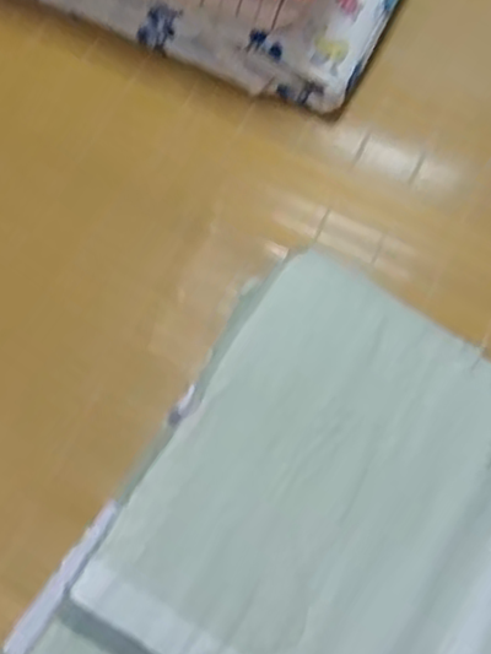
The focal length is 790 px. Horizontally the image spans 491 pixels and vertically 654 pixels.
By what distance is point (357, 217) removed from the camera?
2.057 feet

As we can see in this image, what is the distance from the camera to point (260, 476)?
445mm

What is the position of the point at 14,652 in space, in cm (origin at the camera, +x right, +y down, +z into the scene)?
(-13.9, 19.5, 47.8)

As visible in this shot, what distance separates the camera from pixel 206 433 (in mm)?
443

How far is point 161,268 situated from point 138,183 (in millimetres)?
72

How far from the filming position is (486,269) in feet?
2.01

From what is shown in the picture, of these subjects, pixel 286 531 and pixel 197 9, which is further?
pixel 197 9

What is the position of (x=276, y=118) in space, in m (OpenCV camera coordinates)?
(0.025, -0.173, 0.651)

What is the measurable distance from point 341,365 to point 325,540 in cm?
10.0

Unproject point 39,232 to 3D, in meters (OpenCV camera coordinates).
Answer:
(-0.161, -0.074, 0.614)

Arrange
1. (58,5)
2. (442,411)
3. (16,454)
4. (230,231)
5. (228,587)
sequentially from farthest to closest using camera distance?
1. (58,5)
2. (230,231)
3. (16,454)
4. (442,411)
5. (228,587)

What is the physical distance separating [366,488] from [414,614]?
0.07 metres

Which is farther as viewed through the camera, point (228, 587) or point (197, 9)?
point (197, 9)

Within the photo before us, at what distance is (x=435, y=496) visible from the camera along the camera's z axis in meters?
0.46

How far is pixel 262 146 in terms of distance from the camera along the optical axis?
63.7 centimetres

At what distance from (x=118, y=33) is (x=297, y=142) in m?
0.19

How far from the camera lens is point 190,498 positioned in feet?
1.42

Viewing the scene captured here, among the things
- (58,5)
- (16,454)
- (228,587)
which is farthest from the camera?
(58,5)

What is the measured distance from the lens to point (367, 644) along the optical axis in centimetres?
43.1

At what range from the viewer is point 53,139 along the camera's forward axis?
642mm

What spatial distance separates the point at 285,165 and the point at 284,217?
0.142 feet

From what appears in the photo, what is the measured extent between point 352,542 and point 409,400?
0.296 ft
